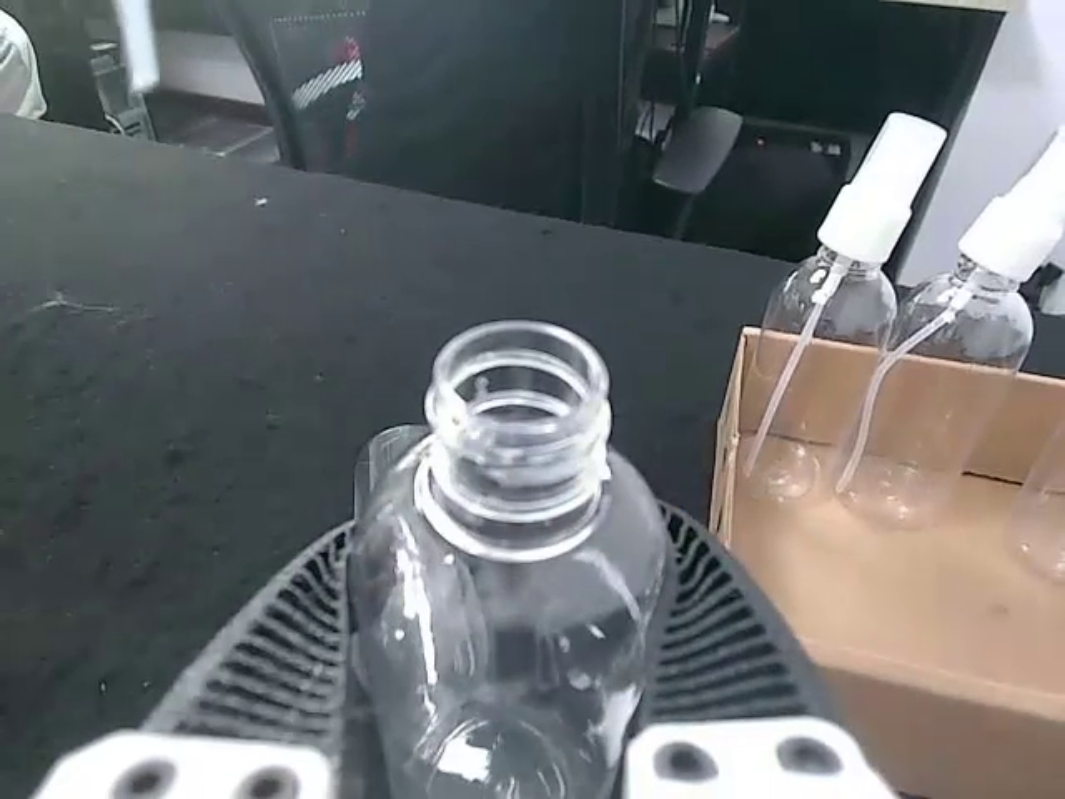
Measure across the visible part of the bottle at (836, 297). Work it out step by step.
Real size ≈ 13.6 cm
Opposite edges: (754, 491), (914, 117)
Size in pixels = √((914 - 754)² + (491 - 117)²) = 407 px
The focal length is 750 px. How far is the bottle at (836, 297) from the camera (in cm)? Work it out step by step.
Depth = focal length · real size / size in pixels = 750 · 13.6 / 407 = 25.1 cm
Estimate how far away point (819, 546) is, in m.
0.267
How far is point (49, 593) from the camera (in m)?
0.249
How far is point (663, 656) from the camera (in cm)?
9.6
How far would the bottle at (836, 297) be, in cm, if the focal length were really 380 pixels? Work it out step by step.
Depth = focal length · real size / size in pixels = 380 · 13.6 / 407 = 12.7 cm
